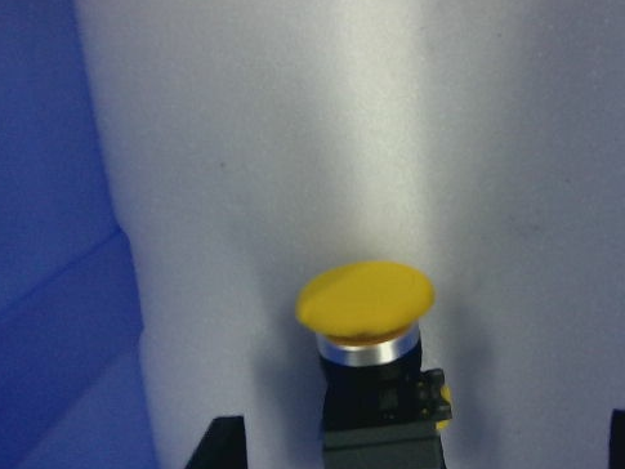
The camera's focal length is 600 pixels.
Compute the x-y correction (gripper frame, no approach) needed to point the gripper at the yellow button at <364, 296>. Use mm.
left: 17 mm, up: 35 mm
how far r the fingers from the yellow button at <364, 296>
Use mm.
40 mm
